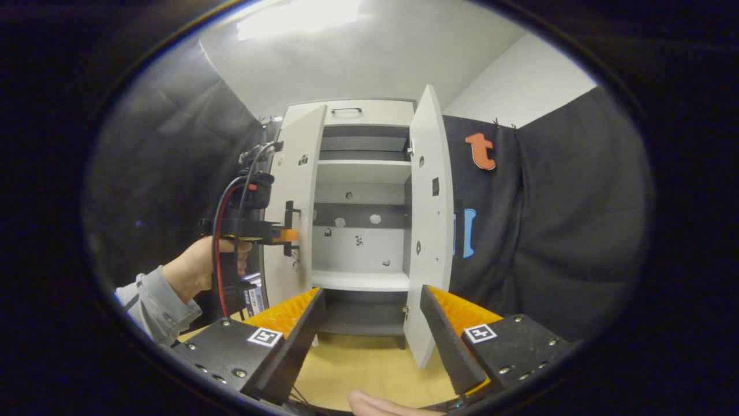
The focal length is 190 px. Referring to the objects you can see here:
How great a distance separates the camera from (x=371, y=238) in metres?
0.846

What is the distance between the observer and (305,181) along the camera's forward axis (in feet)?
1.276

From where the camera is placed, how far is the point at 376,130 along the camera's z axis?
25.10 inches

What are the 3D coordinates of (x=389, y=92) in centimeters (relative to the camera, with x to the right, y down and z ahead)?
(24.5, -178.8, 193.2)

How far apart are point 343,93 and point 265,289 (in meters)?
2.484

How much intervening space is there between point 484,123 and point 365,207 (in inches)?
44.16

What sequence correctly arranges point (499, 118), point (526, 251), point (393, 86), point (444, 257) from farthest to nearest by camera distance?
1. point (393, 86)
2. point (499, 118)
3. point (526, 251)
4. point (444, 257)

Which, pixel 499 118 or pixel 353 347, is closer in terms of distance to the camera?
pixel 353 347

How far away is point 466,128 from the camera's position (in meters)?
1.012

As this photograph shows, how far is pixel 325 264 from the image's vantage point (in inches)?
32.12

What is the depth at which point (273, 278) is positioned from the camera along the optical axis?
0.461 metres

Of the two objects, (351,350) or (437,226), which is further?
(351,350)

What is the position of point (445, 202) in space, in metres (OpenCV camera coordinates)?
(0.133, -0.020, 0.310)

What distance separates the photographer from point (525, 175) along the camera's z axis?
0.886 m

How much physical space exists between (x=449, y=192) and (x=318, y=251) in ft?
2.257

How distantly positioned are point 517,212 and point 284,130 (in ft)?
4.260

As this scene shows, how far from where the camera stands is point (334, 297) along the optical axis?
2.570ft
